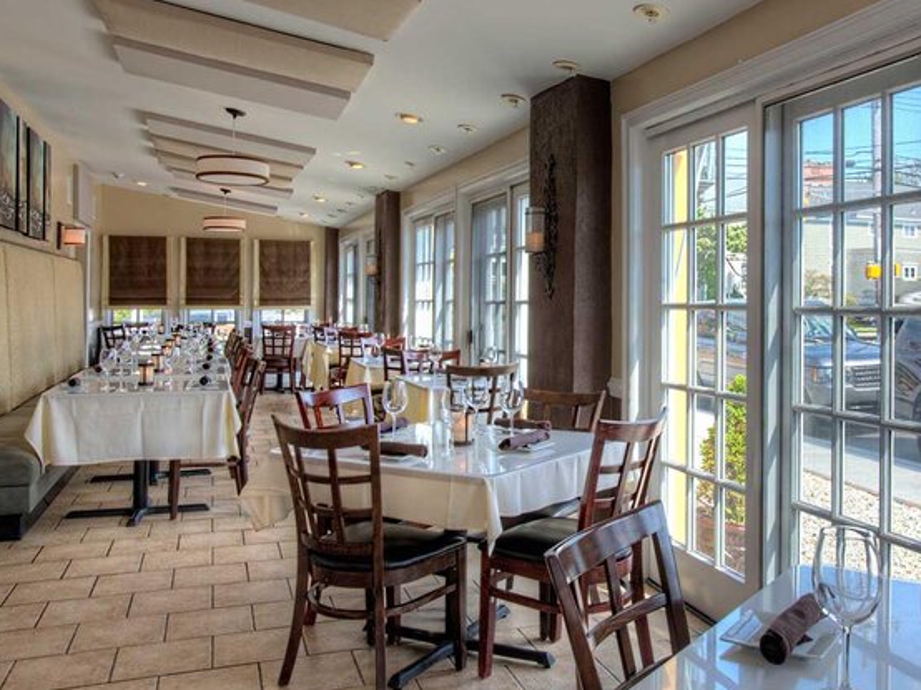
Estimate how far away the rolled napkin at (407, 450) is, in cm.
294.4
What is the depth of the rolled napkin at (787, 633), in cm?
136.1
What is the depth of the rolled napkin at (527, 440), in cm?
323.2
